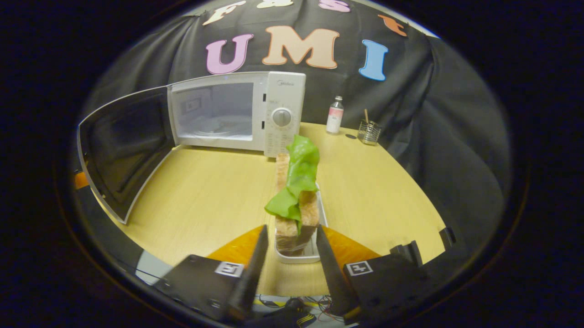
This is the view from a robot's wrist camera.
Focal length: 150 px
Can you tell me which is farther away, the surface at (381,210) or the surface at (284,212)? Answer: the surface at (381,210)
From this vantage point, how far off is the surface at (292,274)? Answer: 14.8 cm
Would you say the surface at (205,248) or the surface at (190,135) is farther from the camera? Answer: the surface at (190,135)
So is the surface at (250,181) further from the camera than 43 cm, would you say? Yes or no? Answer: no
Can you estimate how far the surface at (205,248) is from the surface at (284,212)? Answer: 16.3 cm
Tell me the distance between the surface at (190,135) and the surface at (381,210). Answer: 58.2 cm
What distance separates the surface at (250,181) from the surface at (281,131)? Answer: 15.3 cm
